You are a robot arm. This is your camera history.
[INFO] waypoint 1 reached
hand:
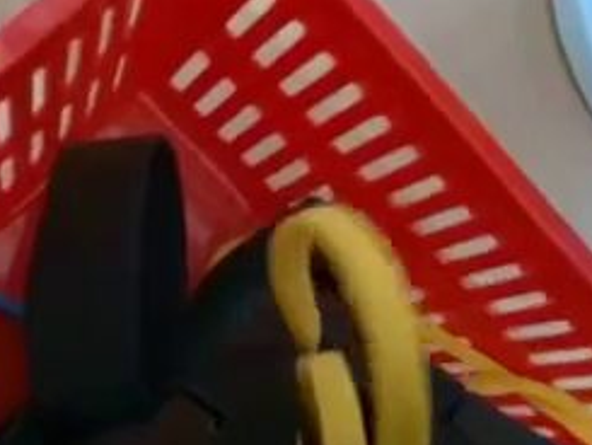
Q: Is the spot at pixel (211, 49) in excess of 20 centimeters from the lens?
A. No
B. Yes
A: A
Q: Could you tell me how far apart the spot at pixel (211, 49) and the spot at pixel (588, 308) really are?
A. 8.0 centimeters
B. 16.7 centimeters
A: A
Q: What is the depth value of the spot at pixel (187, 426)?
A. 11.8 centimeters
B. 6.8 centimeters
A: B
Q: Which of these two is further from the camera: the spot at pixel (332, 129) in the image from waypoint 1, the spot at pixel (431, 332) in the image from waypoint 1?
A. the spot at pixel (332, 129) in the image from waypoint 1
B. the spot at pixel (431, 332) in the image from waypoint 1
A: B
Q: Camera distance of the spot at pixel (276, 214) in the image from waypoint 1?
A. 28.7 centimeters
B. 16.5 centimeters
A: B
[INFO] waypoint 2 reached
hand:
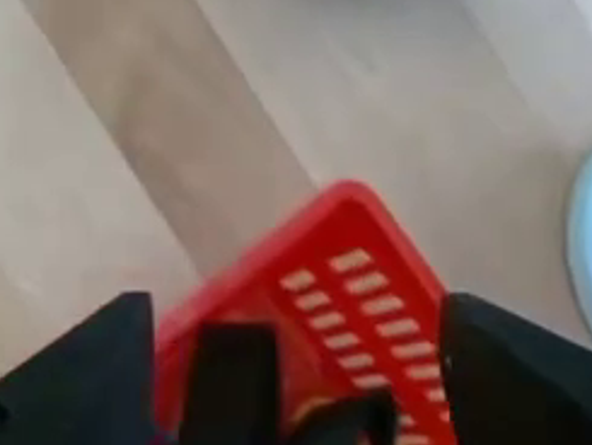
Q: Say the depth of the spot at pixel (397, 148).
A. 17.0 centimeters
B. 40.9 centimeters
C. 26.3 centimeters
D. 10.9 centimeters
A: C
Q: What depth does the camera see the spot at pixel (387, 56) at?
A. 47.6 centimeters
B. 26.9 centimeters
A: B
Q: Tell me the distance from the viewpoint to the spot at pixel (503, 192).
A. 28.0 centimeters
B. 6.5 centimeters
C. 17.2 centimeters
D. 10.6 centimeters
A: A
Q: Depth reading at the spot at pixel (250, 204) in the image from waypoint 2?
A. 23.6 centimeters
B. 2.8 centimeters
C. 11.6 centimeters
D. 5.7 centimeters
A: A
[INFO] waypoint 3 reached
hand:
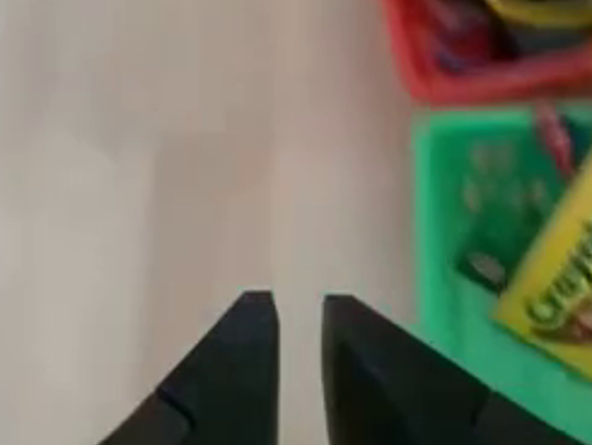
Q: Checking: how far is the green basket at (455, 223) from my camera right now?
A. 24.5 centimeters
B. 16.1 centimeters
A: A
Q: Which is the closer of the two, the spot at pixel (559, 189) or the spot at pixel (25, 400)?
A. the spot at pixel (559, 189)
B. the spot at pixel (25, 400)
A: A
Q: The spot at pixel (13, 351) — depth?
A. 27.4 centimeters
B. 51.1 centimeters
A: A
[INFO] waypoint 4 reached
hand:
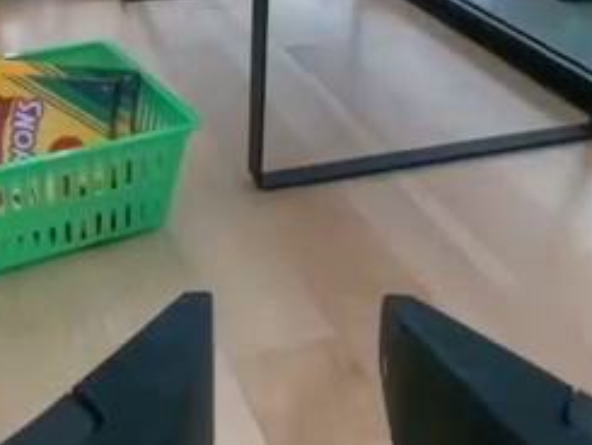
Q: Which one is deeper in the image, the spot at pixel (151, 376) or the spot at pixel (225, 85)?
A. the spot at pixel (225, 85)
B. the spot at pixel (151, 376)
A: A
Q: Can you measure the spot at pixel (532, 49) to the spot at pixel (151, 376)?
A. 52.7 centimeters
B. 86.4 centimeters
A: A
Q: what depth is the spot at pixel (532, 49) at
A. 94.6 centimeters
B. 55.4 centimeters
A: B
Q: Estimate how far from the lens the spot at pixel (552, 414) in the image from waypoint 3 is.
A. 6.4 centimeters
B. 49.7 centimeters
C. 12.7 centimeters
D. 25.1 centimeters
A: D
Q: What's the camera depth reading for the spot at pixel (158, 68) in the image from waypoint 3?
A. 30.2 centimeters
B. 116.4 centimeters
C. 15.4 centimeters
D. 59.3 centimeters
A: A
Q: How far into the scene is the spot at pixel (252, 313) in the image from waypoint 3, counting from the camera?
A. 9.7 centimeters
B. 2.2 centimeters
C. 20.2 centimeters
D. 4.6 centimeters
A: A
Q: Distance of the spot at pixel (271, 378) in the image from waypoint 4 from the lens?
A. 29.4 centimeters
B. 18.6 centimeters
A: A
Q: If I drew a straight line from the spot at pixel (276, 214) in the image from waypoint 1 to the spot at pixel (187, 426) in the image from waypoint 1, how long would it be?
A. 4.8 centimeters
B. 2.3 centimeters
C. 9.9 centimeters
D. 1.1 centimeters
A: C
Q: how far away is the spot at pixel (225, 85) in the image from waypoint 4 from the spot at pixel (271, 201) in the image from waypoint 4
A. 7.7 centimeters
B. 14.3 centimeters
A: B
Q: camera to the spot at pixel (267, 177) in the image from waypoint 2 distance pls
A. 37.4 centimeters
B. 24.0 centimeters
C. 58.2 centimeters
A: B
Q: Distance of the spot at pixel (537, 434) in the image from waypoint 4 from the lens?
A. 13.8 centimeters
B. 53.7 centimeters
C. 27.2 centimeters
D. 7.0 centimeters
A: D
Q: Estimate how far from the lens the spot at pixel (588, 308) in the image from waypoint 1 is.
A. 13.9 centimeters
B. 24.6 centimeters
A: A
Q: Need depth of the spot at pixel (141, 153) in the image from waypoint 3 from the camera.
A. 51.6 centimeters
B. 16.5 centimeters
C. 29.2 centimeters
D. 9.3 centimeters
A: C
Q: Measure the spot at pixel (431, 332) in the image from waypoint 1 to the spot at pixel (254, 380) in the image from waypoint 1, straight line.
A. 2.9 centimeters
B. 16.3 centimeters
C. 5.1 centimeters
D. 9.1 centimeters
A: D
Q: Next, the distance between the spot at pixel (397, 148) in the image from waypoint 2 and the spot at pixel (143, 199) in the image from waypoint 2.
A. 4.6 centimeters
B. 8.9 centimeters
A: B
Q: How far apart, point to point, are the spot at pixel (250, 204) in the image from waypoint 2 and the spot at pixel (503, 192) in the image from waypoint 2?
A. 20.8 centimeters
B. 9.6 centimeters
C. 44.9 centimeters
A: B
